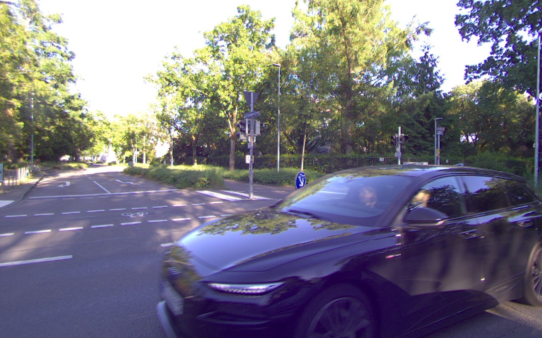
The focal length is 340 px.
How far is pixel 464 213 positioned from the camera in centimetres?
316

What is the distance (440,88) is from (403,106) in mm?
7358

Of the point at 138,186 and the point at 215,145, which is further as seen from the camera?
the point at 215,145

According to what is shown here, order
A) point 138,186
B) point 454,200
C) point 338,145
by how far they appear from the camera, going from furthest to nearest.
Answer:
point 338,145
point 138,186
point 454,200

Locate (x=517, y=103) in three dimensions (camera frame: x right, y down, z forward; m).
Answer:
(30.69, -7.92, 43.06)

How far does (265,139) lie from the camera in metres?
47.2

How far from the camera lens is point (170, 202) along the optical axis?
12.3m

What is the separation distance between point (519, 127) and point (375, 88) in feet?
121

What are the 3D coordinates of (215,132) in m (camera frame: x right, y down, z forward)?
(-8.11, -5.13, 49.39)

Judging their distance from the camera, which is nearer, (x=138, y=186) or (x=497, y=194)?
(x=497, y=194)

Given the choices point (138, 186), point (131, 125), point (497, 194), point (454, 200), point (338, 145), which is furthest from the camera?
point (131, 125)

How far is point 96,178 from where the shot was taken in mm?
24700

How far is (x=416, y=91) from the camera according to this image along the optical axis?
2535cm

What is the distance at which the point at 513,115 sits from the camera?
140ft

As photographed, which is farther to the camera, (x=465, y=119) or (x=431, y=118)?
(x=465, y=119)

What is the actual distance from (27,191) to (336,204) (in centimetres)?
1697

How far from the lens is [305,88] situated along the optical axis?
23747mm

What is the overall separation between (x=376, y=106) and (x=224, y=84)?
508 inches

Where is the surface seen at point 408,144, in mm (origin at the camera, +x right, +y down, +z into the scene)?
(11515, -1970, 28780)

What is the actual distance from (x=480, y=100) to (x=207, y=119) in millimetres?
27036

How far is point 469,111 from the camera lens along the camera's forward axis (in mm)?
44621

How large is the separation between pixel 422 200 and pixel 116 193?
1405cm

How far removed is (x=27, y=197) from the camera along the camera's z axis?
45.3 feet
